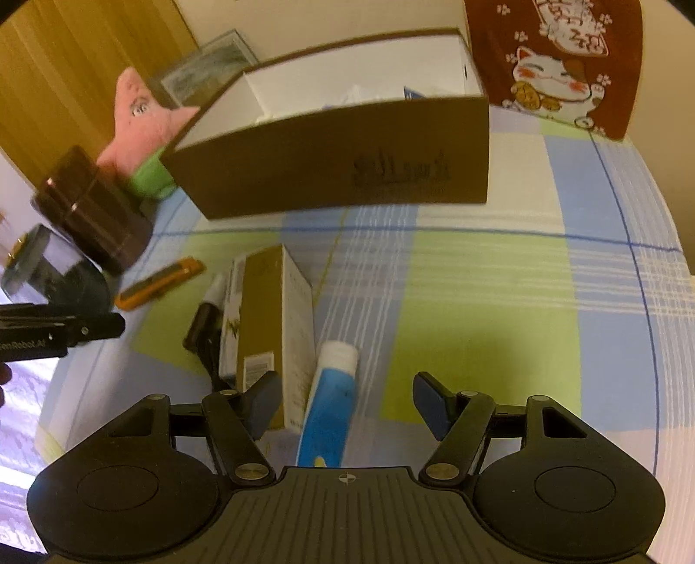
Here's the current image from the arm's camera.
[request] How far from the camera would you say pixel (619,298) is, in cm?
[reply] 20.5 cm
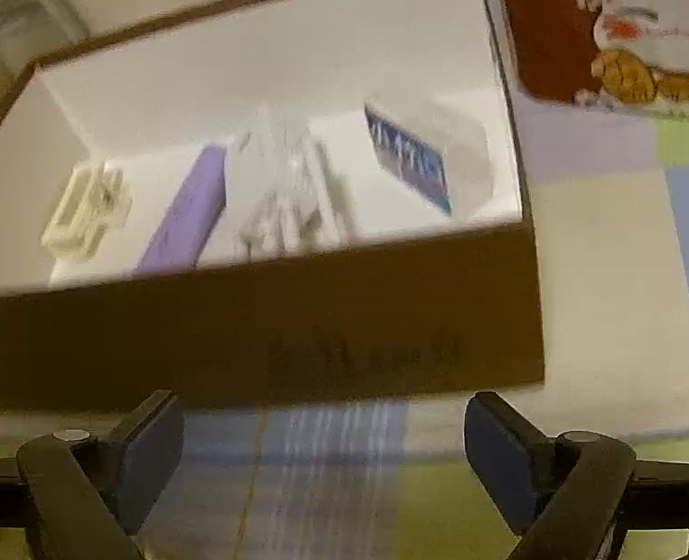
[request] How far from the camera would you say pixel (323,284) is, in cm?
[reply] 26.1 cm
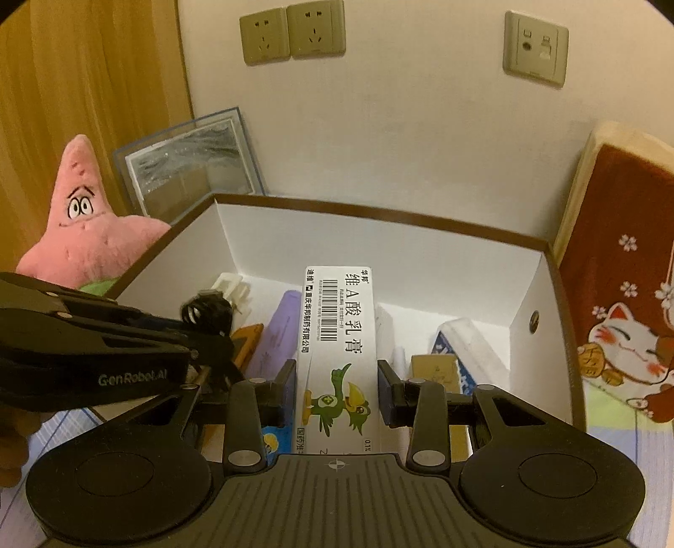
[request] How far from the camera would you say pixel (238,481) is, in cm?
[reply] 5.0 cm
